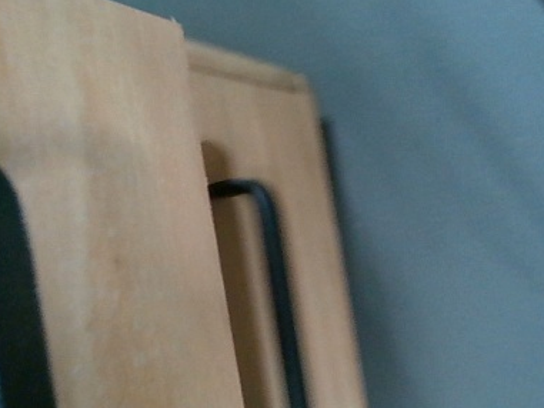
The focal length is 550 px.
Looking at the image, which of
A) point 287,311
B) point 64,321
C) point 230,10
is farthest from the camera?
point 230,10

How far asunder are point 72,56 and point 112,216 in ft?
0.168

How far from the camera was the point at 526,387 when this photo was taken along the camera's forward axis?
0.308 meters

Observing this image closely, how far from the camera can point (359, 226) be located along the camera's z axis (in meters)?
0.366

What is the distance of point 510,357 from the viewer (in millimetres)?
313

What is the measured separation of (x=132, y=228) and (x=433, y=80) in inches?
9.05

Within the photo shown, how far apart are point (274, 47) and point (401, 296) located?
195 millimetres

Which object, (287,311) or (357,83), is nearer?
(287,311)

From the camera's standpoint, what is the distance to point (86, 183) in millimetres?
165

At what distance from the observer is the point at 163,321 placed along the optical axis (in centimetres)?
17.3

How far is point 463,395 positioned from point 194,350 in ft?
0.711

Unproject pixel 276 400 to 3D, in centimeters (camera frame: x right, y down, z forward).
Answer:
(0.2, 9.6, 26.2)

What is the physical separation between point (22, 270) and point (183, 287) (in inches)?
3.41

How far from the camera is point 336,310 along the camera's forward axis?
13.49 inches

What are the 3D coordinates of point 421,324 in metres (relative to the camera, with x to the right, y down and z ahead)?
(0.094, 0.076, 0.342)

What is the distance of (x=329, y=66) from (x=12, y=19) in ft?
0.807

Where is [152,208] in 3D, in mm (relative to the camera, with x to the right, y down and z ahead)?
(-39, 2, 181)

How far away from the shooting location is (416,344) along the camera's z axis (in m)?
0.344

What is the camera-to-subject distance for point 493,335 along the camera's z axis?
31.8 centimetres

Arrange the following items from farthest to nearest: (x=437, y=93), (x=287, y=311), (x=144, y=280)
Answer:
(x=437, y=93), (x=287, y=311), (x=144, y=280)

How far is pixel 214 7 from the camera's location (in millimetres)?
431

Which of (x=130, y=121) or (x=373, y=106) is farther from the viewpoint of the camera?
(x=373, y=106)
